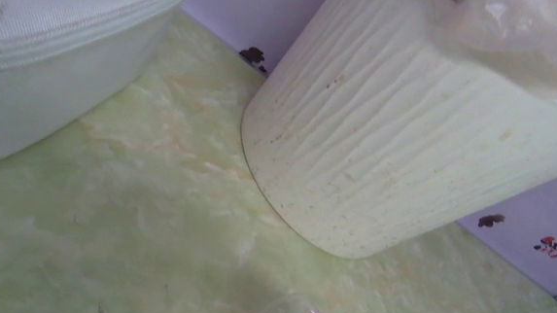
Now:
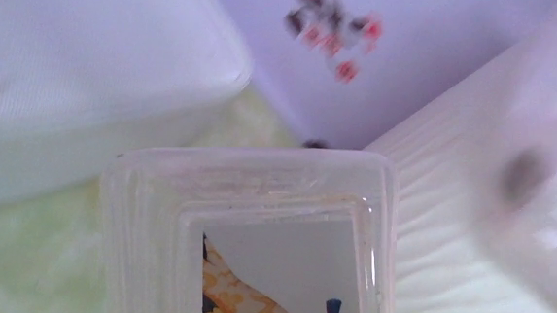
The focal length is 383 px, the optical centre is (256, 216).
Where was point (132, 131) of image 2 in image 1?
[109, 51]
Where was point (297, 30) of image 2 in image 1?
out of view
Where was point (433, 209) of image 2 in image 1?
[395, 35]
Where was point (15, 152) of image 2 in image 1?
[22, 83]
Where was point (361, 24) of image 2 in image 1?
out of view
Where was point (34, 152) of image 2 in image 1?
[36, 82]
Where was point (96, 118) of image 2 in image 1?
[85, 33]
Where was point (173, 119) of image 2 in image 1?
[139, 33]
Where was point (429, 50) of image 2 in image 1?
out of view
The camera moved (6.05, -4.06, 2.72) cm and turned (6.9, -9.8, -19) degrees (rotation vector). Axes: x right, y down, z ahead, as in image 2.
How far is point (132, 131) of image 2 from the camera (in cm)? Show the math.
In image 1: (109, 51)
Lens distortion: small
Without the rotation = (109, 51) rotated by (-6.9, 9.8, 19) degrees = (232, 83)
Parallax in x = 232 - 132 = 100 px
Pixels from centre = 232 - 256 = -24 px
Depth = (focal length * move right - pixels from centre * move ahead) / parallax = (383 * 6.05 - (-24) * 2.72) / 100 = (2317.15 - (-65.28)) / 100 = 2382.43 / 100 = 23.8 cm
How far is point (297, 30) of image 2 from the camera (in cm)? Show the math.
In image 1: out of view, so can't triangulate
Depth: about 40.6 cm
